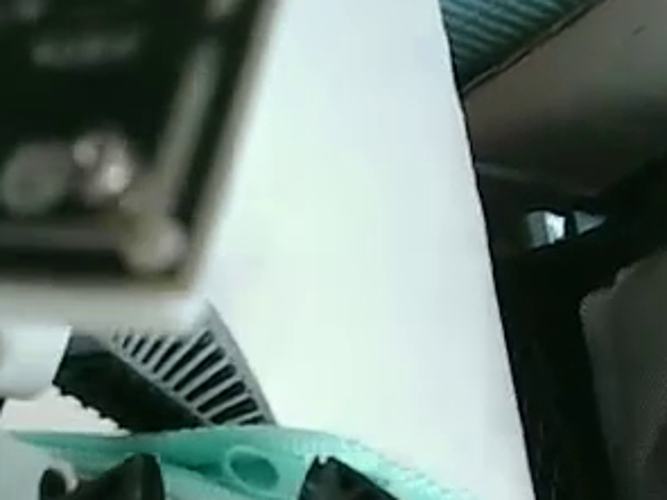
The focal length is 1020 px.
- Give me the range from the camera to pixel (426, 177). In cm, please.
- 56.6 cm
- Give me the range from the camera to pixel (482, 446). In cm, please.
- 54.0 cm
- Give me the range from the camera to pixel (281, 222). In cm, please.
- 46.9 cm
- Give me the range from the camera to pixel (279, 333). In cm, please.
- 44.9 cm
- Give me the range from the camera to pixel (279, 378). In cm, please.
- 44.1 cm
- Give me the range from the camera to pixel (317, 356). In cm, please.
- 46.4 cm
